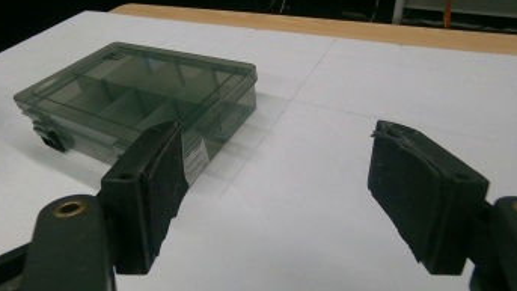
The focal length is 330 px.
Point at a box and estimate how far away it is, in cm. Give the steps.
Location: (133, 88)
Edges: (23, 90), (238, 126)
Size in the image = √((238 - 23)² + (126 - 90)²) = 218 px
Real size ≈ 21.3 cm
Distance from the camera = focal length · real size / size in the image = 330 · 21.3 / 218 = 32.2 cm
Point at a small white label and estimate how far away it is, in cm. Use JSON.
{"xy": [196, 159], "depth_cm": 26.1}
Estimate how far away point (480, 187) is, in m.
0.069
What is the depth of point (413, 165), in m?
0.081
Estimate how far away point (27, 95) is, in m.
0.308
